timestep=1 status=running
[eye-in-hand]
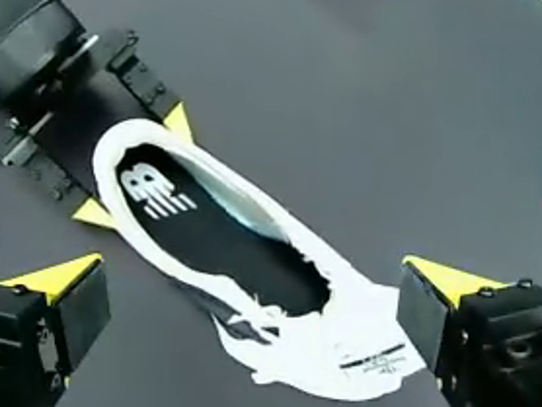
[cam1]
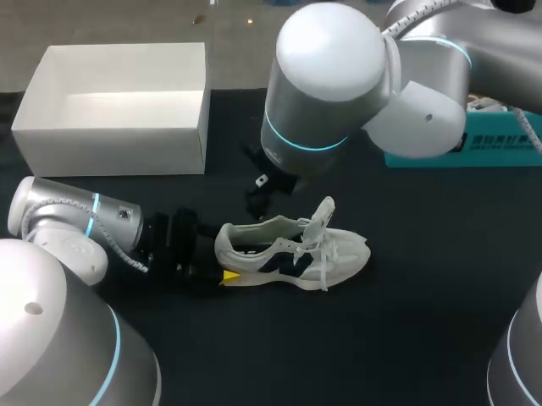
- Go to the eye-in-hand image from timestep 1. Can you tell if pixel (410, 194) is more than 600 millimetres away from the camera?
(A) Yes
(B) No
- B
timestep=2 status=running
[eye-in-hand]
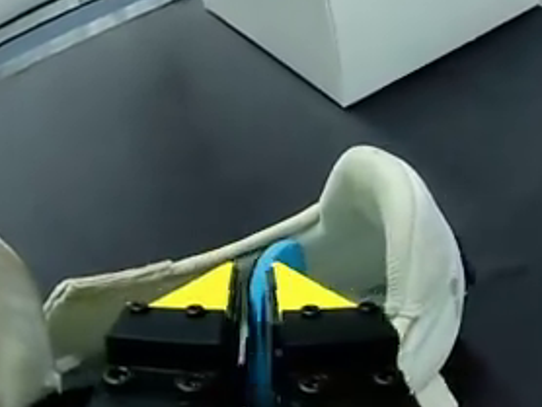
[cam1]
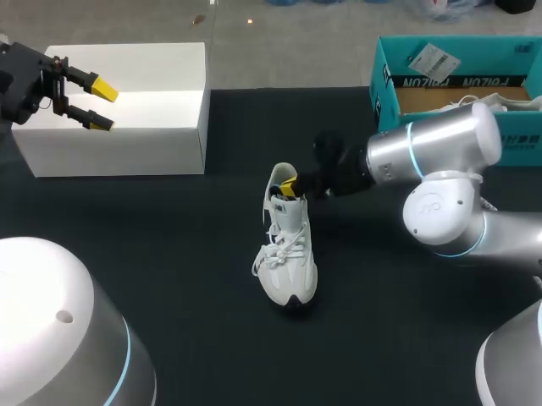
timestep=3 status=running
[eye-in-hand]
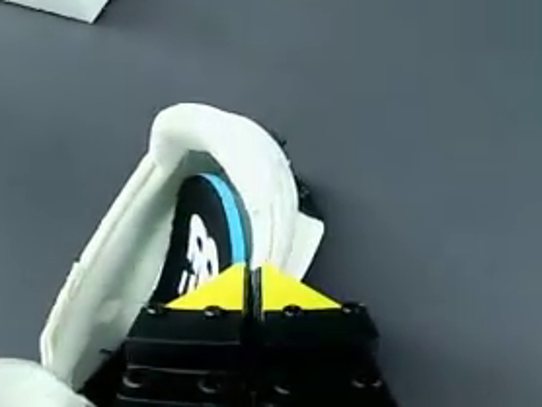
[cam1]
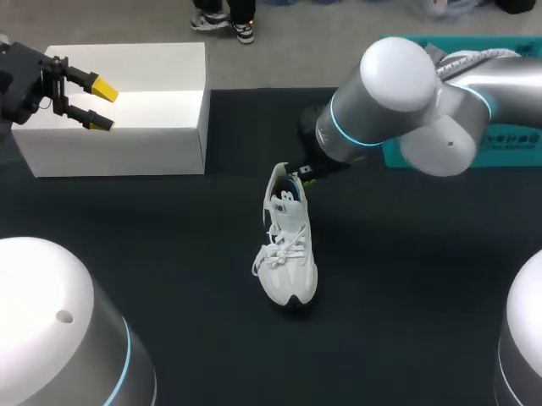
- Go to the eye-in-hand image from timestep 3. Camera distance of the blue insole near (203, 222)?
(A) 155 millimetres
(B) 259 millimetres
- A
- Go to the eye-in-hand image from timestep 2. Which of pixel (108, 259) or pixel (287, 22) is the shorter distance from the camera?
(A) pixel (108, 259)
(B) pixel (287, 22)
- A
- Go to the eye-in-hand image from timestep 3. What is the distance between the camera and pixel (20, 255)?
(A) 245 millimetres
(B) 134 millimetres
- A
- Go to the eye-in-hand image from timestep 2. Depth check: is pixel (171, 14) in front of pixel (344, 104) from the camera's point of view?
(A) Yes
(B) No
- B
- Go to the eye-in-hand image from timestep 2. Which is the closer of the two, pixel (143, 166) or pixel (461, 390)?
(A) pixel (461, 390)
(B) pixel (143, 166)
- A
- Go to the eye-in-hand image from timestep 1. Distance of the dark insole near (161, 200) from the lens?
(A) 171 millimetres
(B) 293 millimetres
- B
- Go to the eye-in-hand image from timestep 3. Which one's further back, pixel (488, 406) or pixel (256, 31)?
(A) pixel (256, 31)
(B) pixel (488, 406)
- A
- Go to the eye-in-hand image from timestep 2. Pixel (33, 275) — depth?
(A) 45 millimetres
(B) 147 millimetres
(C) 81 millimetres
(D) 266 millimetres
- D
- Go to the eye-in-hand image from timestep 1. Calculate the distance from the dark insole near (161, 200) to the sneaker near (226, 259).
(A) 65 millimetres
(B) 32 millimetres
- A
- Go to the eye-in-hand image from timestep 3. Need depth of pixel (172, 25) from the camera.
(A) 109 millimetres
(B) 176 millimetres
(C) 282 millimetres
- C
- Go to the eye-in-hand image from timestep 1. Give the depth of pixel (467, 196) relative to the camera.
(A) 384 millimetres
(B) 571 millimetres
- A
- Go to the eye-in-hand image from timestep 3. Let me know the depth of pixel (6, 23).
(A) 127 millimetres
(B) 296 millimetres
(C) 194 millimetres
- B
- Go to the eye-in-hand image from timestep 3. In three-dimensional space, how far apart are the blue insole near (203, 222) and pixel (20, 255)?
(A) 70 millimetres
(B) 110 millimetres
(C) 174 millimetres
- C
